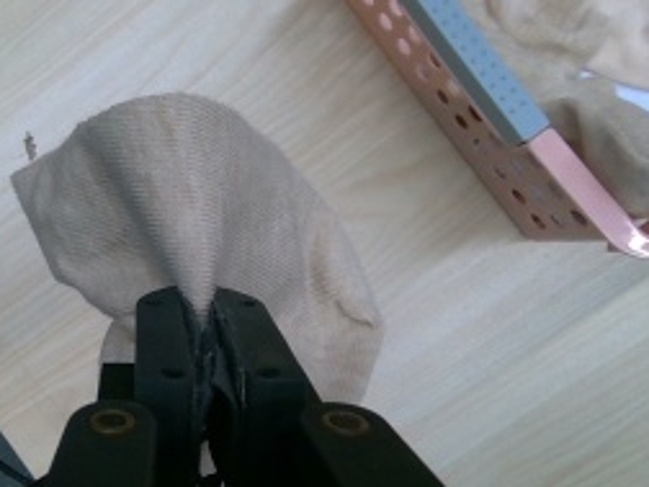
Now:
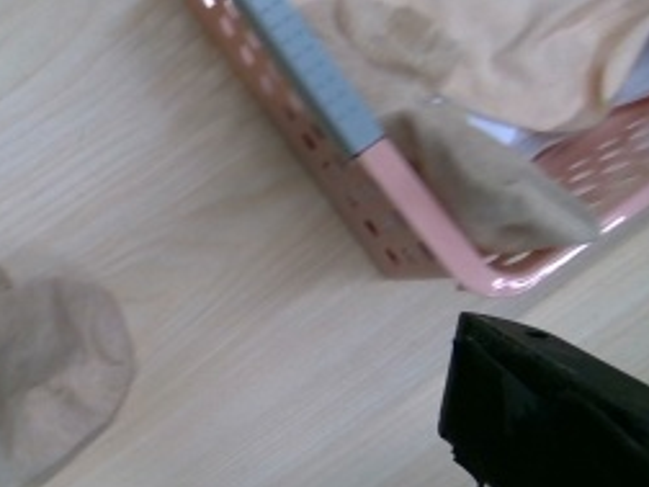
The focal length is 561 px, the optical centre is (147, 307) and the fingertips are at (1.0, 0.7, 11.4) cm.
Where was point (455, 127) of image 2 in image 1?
[608, 104]
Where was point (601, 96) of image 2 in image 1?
out of view
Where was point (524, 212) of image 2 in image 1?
out of view
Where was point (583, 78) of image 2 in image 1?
out of view
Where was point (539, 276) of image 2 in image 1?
out of view
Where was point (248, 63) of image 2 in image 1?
[405, 53]
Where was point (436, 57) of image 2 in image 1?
[587, 34]
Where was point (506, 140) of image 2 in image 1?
out of view
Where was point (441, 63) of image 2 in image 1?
[592, 39]
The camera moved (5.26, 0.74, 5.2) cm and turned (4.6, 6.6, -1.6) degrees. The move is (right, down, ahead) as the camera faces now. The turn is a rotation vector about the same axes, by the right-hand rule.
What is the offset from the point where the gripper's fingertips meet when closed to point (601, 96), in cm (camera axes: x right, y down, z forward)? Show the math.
Same point in image 1: out of view, so can't triangulate
Depth by eye ≈ 23.4 cm
Right of the camera ≈ 19.2 cm
Down from the camera ≈ -8.9 cm
Offset = (right, down, depth) - fingertips = (19.2, -8.9, 23.4) - (1.0, 0.7, 11.4) = (18.2, -9.6, 12.0) cm
Between the fingers? no
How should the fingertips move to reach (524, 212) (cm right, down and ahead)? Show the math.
Same point in image 1: out of view, so can't triangulate
Depth by eye ≈ 15.7 cm
Right of the camera ≈ 10.7 cm
Down from the camera ≈ -2.7 cm
Offset = (right, down, depth) - fingertips = (10.7, -2.7, 15.7) - (1.0, 0.7, 11.4) = (9.7, -3.4, 4.3) cm
Between the fingers? no
